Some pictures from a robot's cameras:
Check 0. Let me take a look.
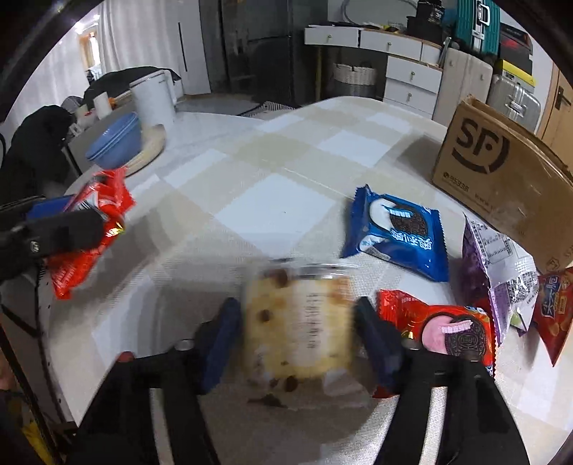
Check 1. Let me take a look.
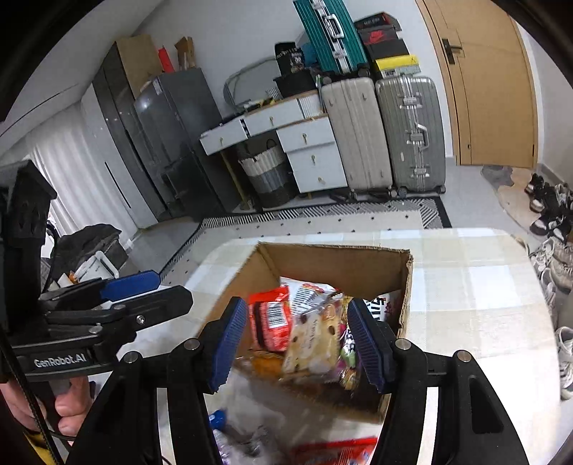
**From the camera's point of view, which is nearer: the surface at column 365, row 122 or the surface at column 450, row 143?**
The surface at column 365, row 122

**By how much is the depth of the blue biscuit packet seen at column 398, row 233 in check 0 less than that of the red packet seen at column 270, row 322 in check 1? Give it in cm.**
10.1 centimetres

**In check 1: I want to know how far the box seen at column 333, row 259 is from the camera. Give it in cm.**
25.1 centimetres

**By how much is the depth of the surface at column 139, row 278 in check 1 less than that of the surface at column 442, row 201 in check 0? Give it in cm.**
2.5 centimetres

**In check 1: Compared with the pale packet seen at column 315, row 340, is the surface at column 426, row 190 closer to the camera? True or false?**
False

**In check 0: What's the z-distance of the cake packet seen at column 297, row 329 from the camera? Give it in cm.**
10.3 centimetres

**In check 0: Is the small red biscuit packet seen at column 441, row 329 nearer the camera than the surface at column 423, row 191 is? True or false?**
True

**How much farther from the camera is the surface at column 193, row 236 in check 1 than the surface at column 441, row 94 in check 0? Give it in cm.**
100.9 centimetres

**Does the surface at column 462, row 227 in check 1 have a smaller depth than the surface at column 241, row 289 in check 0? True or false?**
False

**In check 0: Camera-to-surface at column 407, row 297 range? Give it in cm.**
11.7 centimetres

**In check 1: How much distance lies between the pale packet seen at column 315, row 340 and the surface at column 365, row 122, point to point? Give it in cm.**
122.5 centimetres

